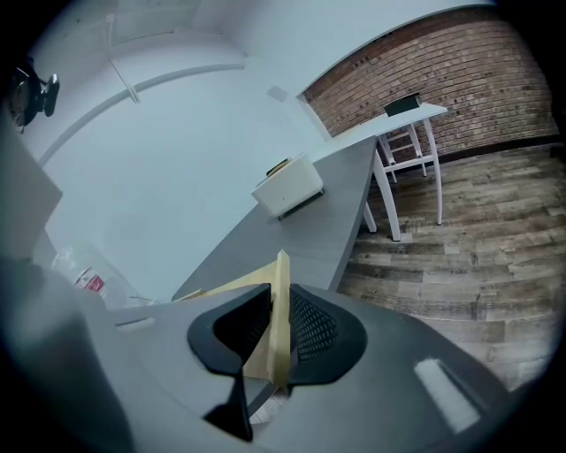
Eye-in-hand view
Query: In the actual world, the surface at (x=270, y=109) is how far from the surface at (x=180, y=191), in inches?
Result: 47 inches.
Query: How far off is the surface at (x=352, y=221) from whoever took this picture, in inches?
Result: 9 inches.
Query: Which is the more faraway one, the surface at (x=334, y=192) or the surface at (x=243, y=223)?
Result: The surface at (x=243, y=223).
